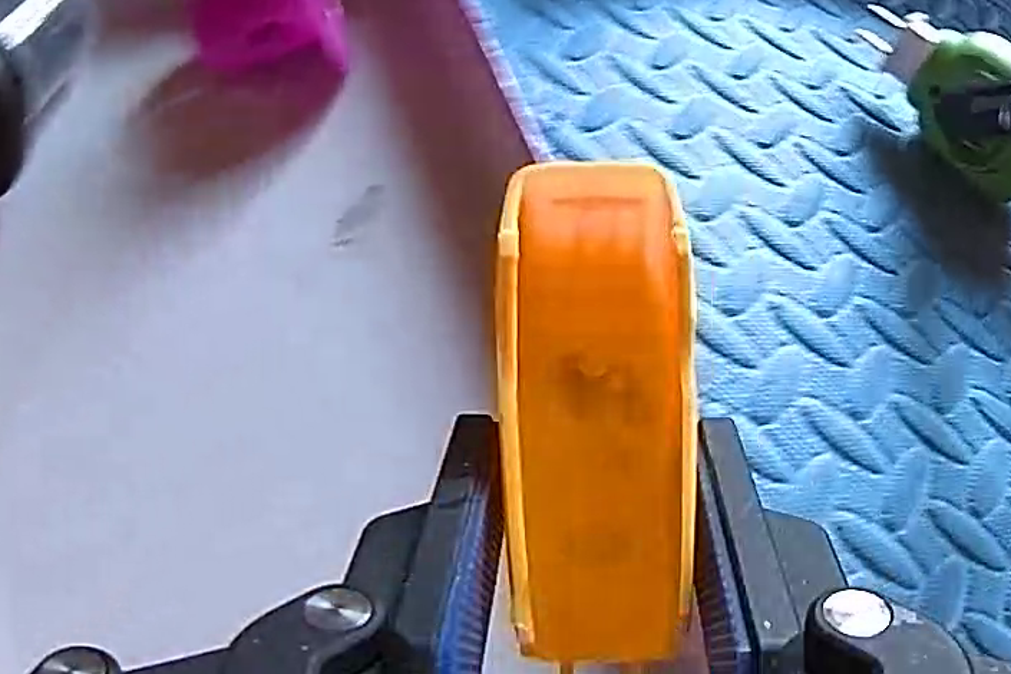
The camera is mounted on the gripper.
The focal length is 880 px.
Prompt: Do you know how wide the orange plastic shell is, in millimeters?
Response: 23

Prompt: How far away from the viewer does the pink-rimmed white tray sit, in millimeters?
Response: 186

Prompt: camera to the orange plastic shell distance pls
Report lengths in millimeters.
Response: 111

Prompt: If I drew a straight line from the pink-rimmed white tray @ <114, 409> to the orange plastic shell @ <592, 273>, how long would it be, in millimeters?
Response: 142

